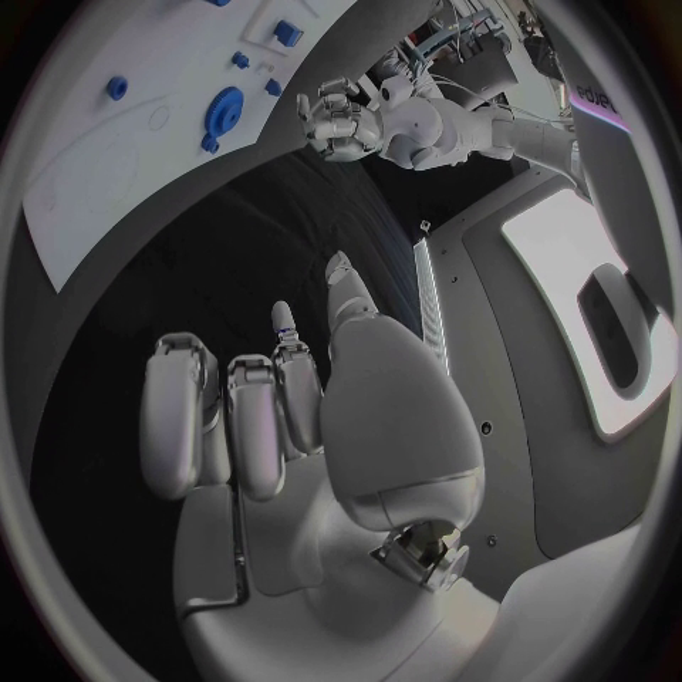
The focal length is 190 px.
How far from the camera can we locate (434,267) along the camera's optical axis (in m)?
2.113

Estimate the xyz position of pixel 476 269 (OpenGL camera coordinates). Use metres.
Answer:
(1.464, 0.596, -1.617)

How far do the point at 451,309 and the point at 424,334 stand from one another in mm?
343

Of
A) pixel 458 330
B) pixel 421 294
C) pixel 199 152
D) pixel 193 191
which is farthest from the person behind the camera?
pixel 421 294

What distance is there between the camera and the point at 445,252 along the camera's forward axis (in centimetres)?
211.1

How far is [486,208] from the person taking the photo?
1911 millimetres

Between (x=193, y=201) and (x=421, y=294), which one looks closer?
(x=193, y=201)

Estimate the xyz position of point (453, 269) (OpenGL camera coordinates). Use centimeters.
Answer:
(132.1, 64.1, -184.1)

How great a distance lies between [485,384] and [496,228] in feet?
5.433

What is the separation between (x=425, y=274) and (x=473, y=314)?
0.877 m

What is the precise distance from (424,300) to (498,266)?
33.05 inches

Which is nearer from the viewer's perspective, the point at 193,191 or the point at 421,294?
the point at 193,191

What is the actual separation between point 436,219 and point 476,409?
2.451 metres

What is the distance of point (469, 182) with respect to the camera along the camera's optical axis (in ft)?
6.516

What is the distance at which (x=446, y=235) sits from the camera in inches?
89.56

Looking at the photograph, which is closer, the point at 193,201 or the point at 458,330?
the point at 193,201

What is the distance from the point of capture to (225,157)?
0.839ft

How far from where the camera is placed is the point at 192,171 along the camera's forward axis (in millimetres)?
202

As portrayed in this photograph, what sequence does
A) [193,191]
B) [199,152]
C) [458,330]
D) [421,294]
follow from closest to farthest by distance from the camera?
1. [199,152]
2. [193,191]
3. [458,330]
4. [421,294]

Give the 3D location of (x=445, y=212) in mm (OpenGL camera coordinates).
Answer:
(1675, 1570, -2388)

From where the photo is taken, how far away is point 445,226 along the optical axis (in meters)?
2.407

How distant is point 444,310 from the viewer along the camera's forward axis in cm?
167.7

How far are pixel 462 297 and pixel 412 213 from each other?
1.564m
